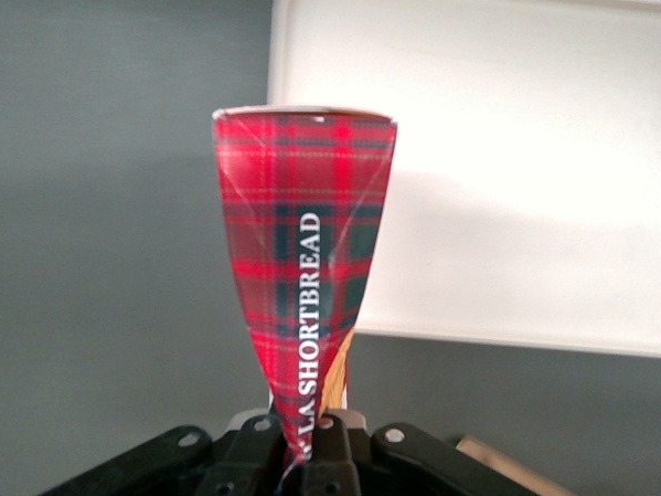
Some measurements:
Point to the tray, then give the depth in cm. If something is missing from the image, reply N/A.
[507, 144], 32.2 cm
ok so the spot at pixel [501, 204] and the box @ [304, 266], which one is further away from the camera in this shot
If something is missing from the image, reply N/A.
The spot at pixel [501, 204]
